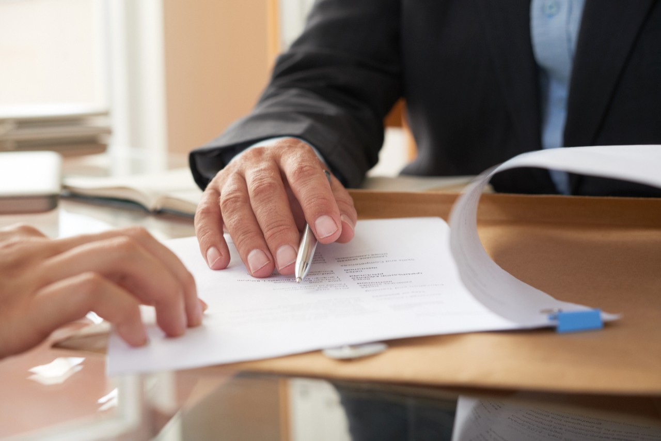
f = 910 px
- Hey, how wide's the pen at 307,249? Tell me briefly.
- Around 1.0 cm across.
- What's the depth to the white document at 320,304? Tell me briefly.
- About 53.6 cm.
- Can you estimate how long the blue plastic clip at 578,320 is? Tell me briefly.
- 2.8 cm end to end.
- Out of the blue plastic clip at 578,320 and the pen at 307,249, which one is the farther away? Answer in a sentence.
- The farther one is the pen.
